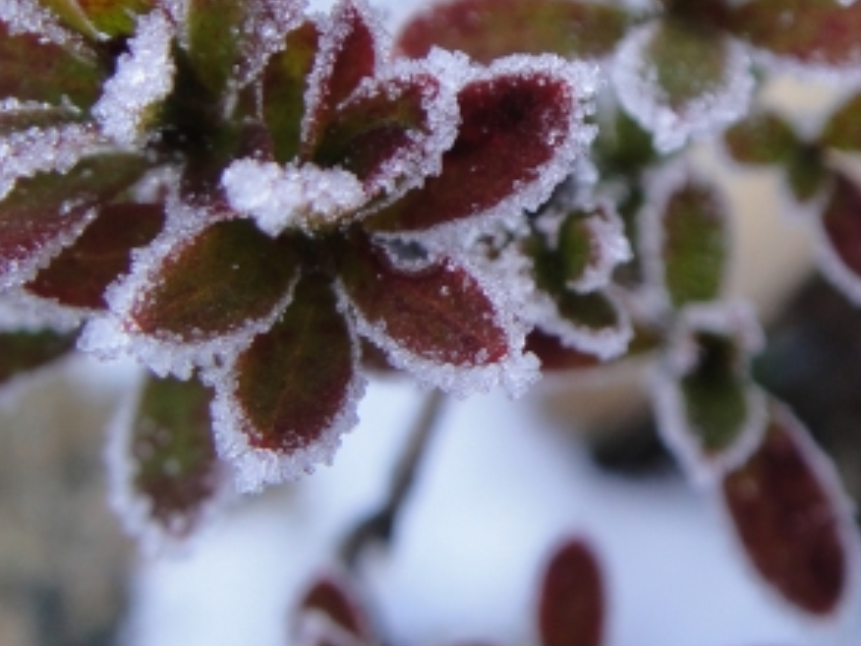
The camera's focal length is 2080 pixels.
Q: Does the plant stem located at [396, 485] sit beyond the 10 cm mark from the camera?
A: yes
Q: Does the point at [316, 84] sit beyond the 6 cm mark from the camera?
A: yes
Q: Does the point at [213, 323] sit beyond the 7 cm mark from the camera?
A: yes
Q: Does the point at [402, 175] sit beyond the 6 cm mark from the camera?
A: yes
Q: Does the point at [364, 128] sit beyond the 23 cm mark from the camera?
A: no
